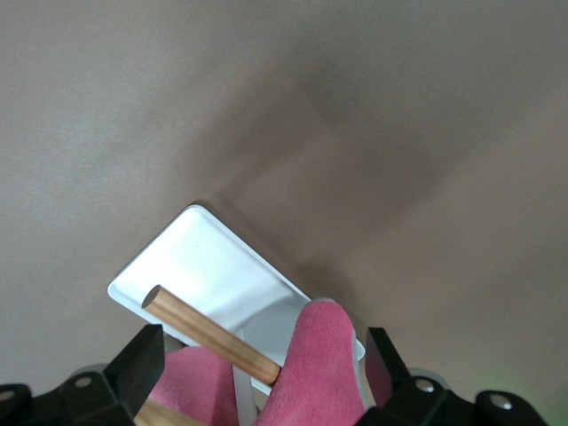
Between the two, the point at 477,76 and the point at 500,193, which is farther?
the point at 500,193

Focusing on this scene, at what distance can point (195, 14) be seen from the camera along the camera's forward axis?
0.727 ft

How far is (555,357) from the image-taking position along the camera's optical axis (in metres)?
0.444

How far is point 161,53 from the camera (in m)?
0.226

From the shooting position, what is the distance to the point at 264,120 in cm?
25.6

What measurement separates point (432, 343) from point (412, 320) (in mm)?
48

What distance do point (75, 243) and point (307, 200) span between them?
185 mm

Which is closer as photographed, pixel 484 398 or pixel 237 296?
pixel 484 398

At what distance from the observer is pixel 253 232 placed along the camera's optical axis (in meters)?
0.290

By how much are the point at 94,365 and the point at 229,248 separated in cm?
14.8

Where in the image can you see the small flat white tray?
(201, 266)

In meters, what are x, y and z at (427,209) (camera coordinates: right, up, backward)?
(0.130, 0.006, -0.316)

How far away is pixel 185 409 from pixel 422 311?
0.264 meters

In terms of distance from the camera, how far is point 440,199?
314mm

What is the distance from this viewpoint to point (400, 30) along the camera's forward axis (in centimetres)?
25.1

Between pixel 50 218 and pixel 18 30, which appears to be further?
pixel 50 218

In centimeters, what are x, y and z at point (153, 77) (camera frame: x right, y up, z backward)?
(-9.0, 9.4, -23.1)

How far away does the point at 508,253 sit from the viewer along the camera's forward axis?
358 millimetres
